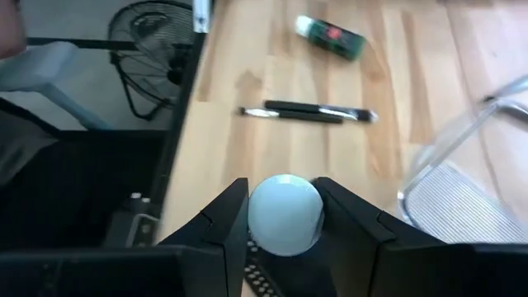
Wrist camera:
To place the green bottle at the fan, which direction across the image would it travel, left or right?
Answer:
left
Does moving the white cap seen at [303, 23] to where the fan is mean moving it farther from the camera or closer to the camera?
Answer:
farther
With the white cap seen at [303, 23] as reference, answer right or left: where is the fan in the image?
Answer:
left
